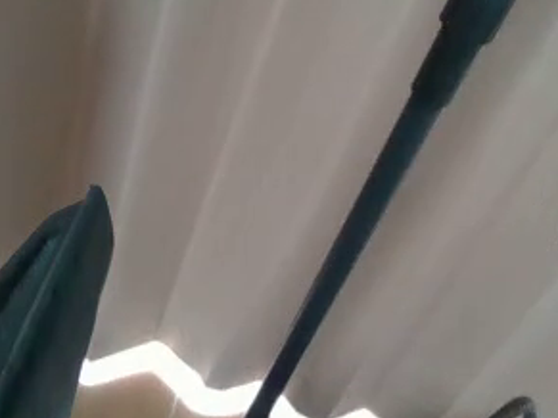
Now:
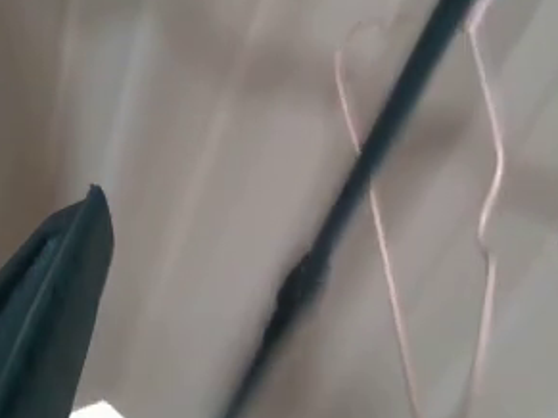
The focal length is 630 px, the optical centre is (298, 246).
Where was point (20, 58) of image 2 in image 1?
out of view
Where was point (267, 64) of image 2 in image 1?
out of view
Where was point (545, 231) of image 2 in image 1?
out of view
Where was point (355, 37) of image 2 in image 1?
out of view
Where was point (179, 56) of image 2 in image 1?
out of view
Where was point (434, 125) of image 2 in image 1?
out of view
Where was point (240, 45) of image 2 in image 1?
out of view
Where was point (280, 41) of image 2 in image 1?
out of view
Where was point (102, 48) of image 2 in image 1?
out of view
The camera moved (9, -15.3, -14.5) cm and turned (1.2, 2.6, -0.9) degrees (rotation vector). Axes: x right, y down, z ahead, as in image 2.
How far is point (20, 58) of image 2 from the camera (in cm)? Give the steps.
In image 1: out of view, so can't triangulate
Estimated depth ≈ 62.6 cm
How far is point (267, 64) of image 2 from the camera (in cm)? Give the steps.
In image 1: out of view, so can't triangulate
Estimated depth ≈ 63.7 cm
